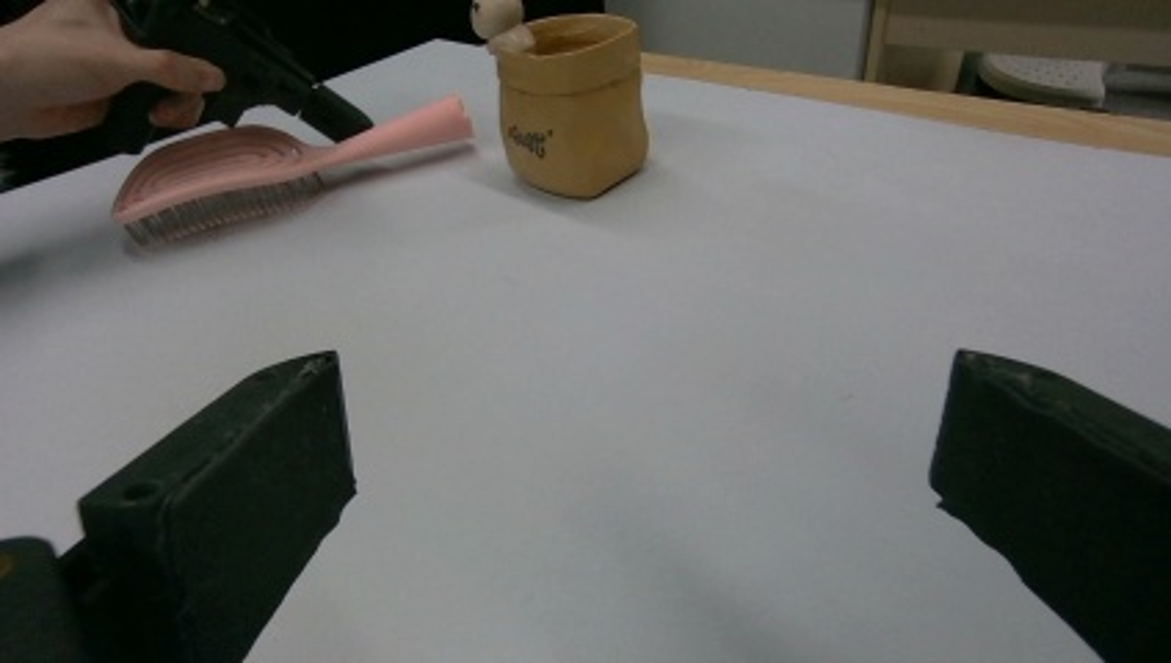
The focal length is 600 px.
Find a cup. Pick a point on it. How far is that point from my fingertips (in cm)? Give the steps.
Where the fingertips would meet: pixel (631, 366), depth ≈ 11.2 cm
Cup: pixel (573, 103), depth ≈ 29.4 cm
Forward = object depth - fingertip depth = 29.4 - 11.2 = 18.2 cm
Right of the fingertips ≈ -1.4 cm
Down from the fingertips ≈ -11.8 cm
Total distance = √(forward² + right² + down²) = √(18.2² + (-1.4)² + (-11.8)²) = 21.7 cm
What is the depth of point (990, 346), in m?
0.21
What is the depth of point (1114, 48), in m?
1.08
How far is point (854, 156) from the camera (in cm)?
32.5
